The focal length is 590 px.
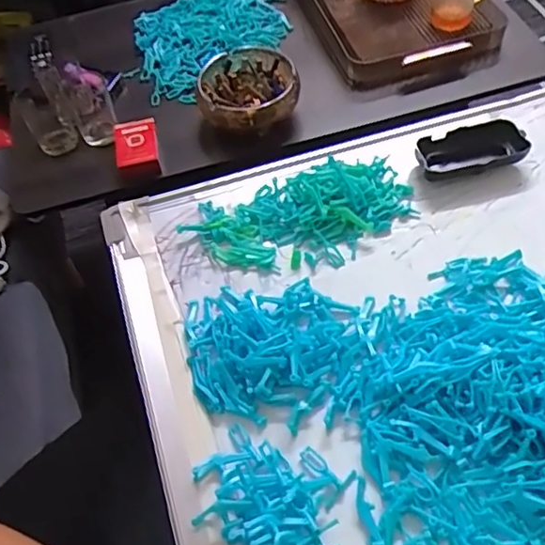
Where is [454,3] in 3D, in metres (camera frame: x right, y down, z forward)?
(0.262, -0.388, 0.872)

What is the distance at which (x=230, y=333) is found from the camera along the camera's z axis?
1.628 ft

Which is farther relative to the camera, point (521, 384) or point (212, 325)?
point (212, 325)

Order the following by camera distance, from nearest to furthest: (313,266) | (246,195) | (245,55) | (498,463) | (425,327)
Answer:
1. (498,463)
2. (425,327)
3. (313,266)
4. (246,195)
5. (245,55)

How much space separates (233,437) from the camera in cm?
46.6

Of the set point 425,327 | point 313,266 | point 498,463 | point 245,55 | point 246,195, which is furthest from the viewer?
point 245,55

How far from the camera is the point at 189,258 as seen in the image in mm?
570

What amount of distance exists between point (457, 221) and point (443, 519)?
28.2 centimetres

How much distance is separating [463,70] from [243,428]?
2.179 feet

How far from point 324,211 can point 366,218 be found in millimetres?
41

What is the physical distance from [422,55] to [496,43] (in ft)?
0.384

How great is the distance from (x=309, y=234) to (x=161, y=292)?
0.498ft

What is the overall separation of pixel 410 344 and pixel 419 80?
21.17 inches

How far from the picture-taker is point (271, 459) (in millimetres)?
447

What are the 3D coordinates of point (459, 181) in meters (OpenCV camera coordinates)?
(0.187, -0.091, 0.602)

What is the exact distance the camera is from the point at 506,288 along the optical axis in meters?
0.526

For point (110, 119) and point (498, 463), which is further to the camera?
point (110, 119)

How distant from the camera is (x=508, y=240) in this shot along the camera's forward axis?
561 millimetres

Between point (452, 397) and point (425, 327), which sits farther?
point (425, 327)

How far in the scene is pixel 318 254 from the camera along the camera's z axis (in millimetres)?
564

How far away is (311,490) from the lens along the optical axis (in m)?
0.429

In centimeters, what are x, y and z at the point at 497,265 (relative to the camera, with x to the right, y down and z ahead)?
(20.1, -0.6, 53.6)

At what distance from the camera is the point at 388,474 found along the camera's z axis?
441 millimetres
